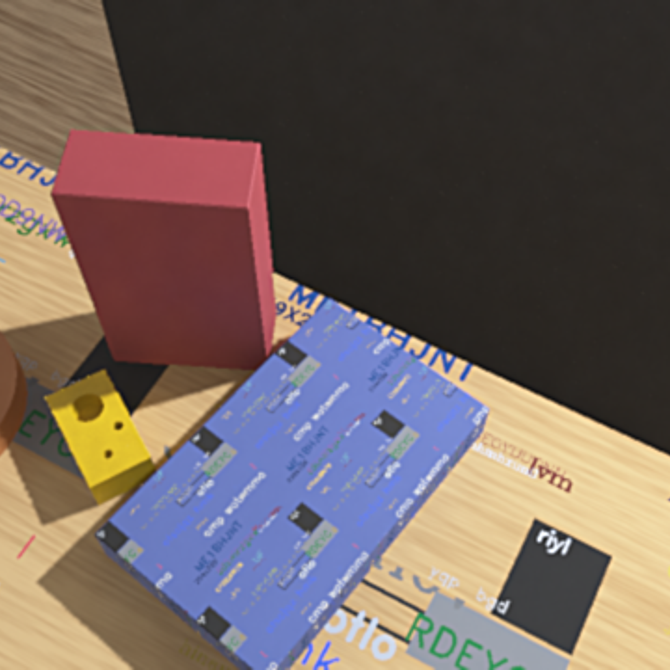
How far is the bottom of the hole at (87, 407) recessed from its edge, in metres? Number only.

0.014

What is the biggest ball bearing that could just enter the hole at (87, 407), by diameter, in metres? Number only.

0.018

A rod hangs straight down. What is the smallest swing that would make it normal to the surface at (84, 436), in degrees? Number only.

0

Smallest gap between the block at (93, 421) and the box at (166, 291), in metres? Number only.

0.020

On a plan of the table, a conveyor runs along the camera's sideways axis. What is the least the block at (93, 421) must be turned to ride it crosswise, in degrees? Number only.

30

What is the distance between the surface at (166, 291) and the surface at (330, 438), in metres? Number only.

0.122

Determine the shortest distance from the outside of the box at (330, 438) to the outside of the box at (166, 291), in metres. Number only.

0.007

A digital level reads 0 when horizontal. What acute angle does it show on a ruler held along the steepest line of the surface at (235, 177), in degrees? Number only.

0

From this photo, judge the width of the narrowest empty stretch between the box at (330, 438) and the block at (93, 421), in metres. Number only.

0.011

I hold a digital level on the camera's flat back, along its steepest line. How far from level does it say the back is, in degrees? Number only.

31

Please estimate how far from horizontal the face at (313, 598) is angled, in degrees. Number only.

0

